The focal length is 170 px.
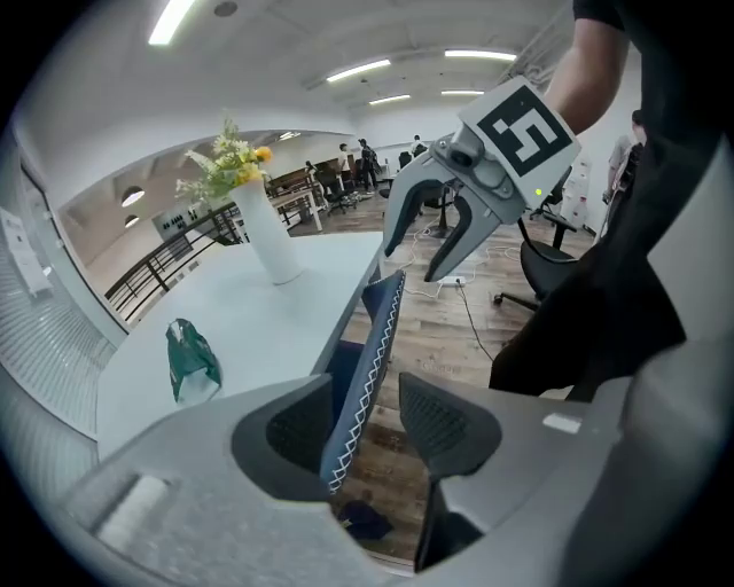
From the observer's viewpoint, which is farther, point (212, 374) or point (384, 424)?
point (384, 424)

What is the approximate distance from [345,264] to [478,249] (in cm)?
181.1

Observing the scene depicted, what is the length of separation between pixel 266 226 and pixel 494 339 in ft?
4.091

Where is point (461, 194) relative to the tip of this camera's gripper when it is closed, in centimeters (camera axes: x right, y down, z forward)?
(8.1, -14.3, 2.6)

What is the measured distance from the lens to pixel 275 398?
0.062 m

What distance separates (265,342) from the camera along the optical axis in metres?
0.273

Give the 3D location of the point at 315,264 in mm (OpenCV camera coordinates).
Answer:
(-134, -71, 449)

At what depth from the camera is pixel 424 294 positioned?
1336 mm

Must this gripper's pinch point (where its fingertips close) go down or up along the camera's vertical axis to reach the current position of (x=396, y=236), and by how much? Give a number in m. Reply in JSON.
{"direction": "up", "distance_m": 0.111}

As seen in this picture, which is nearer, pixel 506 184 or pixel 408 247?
pixel 506 184

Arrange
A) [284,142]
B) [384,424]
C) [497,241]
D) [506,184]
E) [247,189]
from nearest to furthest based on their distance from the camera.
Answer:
[506,184]
[247,189]
[384,424]
[497,241]
[284,142]

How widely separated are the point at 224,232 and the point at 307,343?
367.4cm

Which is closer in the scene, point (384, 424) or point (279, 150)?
point (384, 424)

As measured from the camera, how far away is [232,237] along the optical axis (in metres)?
2.604

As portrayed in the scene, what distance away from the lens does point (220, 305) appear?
1.262 ft

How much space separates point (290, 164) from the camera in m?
4.036

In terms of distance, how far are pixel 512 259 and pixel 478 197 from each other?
1.880 meters

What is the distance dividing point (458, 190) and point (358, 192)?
16.720 feet

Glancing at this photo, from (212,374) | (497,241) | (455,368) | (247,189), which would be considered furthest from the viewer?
(497,241)

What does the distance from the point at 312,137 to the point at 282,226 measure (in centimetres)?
574.2

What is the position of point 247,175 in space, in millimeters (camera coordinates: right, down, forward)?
(-219, -213, 247)

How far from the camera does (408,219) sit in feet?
0.572

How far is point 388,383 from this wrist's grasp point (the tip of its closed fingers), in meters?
0.921

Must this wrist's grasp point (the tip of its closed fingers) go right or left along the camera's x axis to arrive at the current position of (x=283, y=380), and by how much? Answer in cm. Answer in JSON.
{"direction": "left", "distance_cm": 12.5}

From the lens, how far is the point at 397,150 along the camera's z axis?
14.810ft

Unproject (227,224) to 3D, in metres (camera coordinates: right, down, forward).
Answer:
(-2.337, -1.130, 2.354)

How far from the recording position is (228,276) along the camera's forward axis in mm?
507
